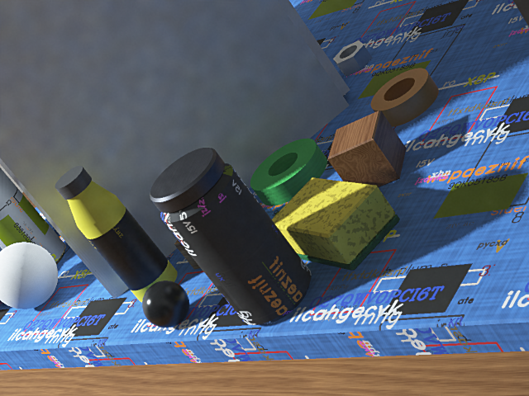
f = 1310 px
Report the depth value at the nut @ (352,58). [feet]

4.3ft

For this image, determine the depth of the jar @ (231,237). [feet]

3.2ft

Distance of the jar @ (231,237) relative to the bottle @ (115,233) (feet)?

0.6ft

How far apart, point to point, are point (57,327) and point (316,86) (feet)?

1.1ft

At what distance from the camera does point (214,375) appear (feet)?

7.6ft

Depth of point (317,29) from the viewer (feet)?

4.8ft

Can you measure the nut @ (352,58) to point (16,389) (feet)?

5.5ft

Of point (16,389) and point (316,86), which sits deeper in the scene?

point (16,389)

